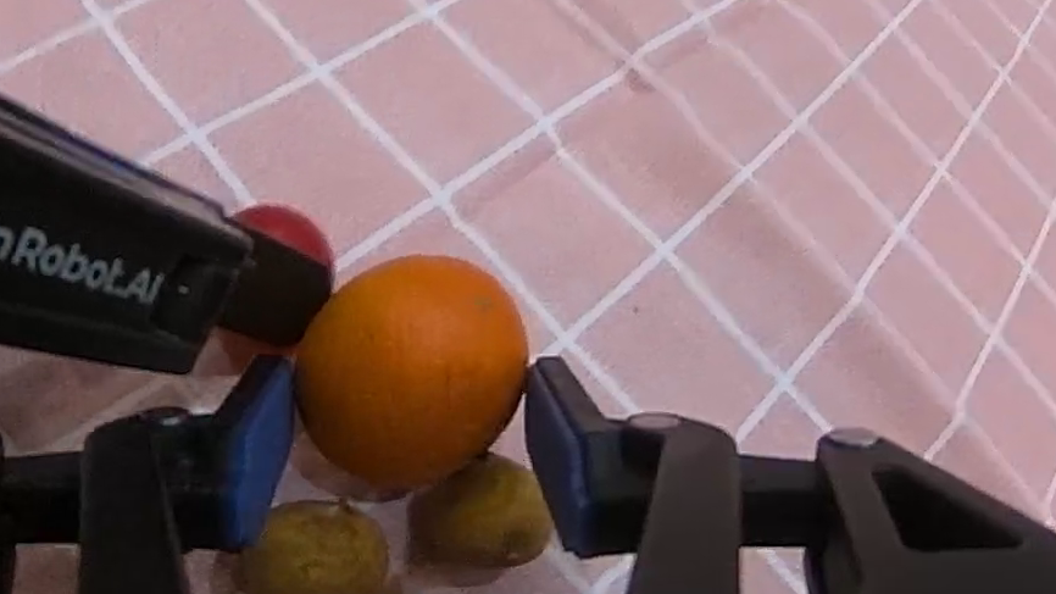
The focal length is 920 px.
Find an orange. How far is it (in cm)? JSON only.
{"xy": [415, 360], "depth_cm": 13.2}
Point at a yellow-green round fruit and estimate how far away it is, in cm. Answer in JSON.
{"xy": [320, 553], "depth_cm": 14.2}
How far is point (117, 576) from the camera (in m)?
0.07
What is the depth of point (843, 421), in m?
0.21
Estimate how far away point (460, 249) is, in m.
0.22
